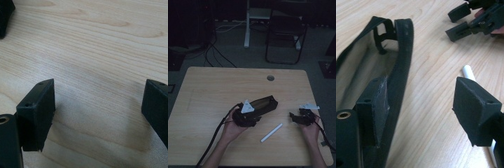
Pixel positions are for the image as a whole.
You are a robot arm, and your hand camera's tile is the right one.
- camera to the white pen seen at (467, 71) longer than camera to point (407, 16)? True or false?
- False.
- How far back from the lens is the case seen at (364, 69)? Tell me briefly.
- Roughly 23.2 cm from the viewpoint.
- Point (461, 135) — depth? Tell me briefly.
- 18.8 cm.
